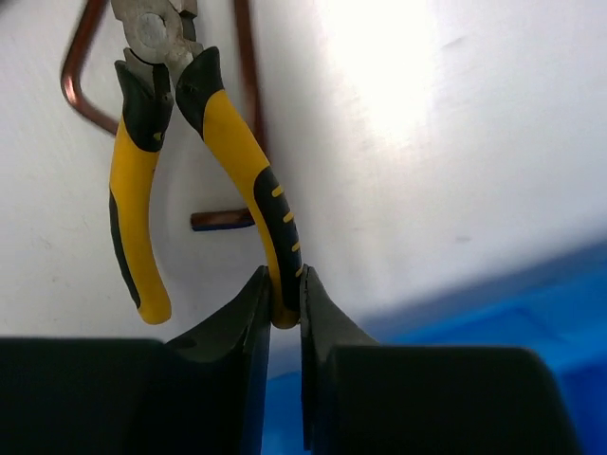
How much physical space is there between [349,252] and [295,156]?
0.05 metres

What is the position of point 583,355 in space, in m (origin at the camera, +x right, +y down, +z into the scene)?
(0.106, 0.047, 0.139)

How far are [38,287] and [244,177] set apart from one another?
14.8 centimetres

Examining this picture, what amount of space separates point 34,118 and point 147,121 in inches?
2.97

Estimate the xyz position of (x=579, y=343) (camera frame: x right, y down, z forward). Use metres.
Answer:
(0.107, 0.043, 0.143)

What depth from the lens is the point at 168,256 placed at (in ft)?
0.60

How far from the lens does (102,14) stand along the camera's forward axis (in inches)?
5.47

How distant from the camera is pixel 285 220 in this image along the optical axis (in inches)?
4.86

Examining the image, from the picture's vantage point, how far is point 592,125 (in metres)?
0.16

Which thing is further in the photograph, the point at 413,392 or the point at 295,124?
the point at 295,124

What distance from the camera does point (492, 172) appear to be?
165 millimetres

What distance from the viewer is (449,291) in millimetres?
192

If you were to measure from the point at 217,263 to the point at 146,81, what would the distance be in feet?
0.31

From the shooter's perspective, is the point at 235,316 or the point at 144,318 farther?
the point at 144,318

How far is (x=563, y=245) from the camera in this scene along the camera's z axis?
0.591ft

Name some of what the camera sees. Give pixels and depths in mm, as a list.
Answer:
- hex key [224,220]: 170 mm
- pliers [228,152]: 115 mm

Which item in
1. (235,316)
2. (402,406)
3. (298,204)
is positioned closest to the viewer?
(402,406)

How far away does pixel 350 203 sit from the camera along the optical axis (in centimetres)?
17.1
